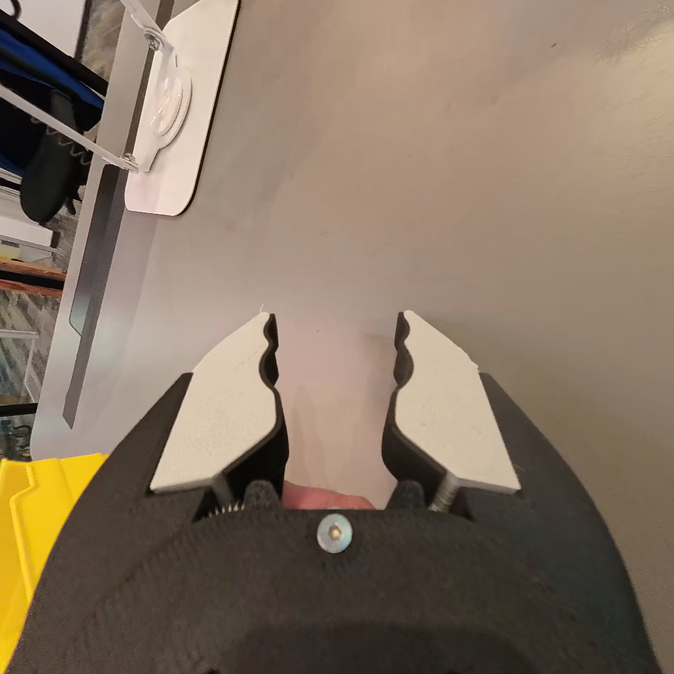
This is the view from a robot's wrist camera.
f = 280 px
I want to know how far the spot at pixel x=662, y=521 is from the camera. In m, please. Use a full sentence.
The range from the camera to the spot at pixel x=662, y=521 is 0.098 metres.
Say the depth of the spot at pixel x=410, y=198. In m, please. Use a full sentence.
In this image, the depth of the spot at pixel x=410, y=198 is roughly 0.159 metres.
Which is farther from the spot the photo was taken from, the spot at pixel x=636, y=355 or the spot at pixel x=222, y=431? Use a full sentence.
Of the spot at pixel x=636, y=355 and the spot at pixel x=222, y=431, the more distant from the viewpoint is the spot at pixel x=636, y=355.
So is the spot at pixel x=575, y=425 further from the camera than 0.06 metres, would you say? (yes/no)
Yes
For this image, determine the depth of the spot at pixel x=298, y=226. In m, please. Use a full sentence.
From the viewpoint of this photo, the spot at pixel x=298, y=226 is 0.203 metres away.
